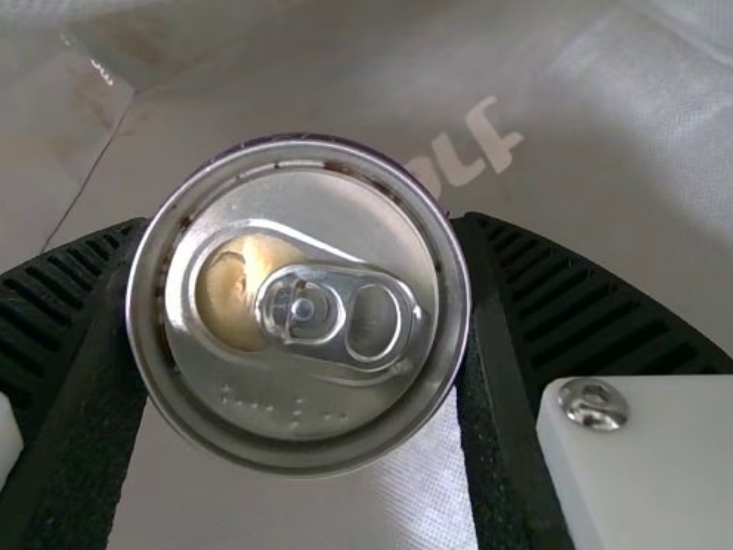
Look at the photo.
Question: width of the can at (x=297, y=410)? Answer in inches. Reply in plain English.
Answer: For the can at (x=297, y=410), the width is 2in.

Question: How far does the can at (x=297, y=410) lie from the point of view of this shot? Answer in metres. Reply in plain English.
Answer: The range from the camera to the can at (x=297, y=410) is 0.09m.

